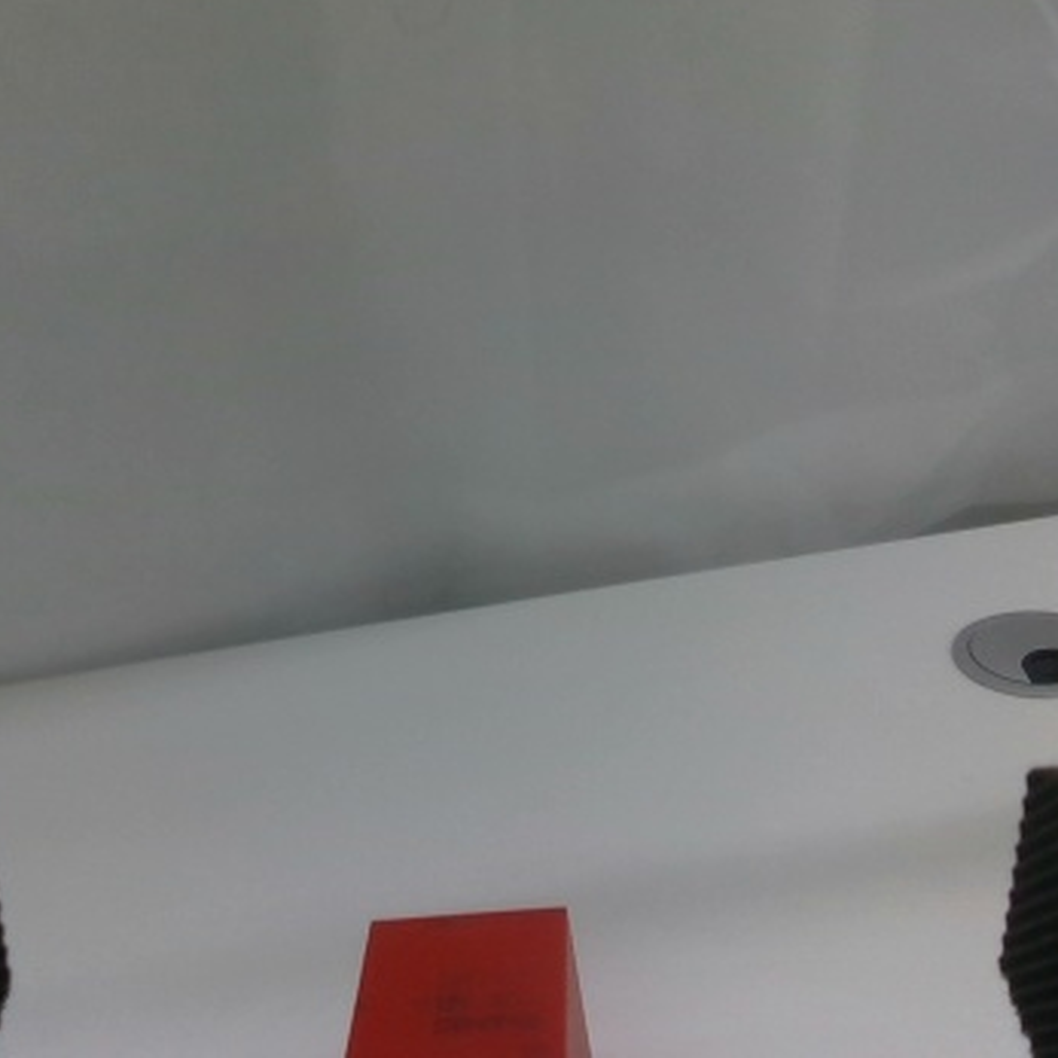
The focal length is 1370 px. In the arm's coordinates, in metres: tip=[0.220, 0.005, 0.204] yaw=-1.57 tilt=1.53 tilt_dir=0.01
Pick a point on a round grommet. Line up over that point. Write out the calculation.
Round grommet: pixel (1035, 654)
Going straight down, the gripper lands: below the image
Offset right in the image ≈ 0.178 m
Offset up in the image ≈ 0.353 m
Image right, in the arm's axes = (cos(yaw), sin(yaw)) = (cos(-1.57), sin(-1.57)) = (0.001, -1.000)
Image up, in the arm's axes = (-sin(yaw), cos(yaw)) = (1.000, 0.001)
Move = offset right × image right + offset up × image up = 0.178 × (0.001, -1.000) + 0.353 × (1.000, 0.001) = (0.353, -0.178) m
Goal = tip + move = (0.220, 0.005) + (0.353, -0.178) = (0.573, -0.173) m
Length of the move = √(0.353² + (-0.178)²) = 0.395 m
Lined up before moving (within 0.02 m)? 0.395 ≥ 0.02, so no
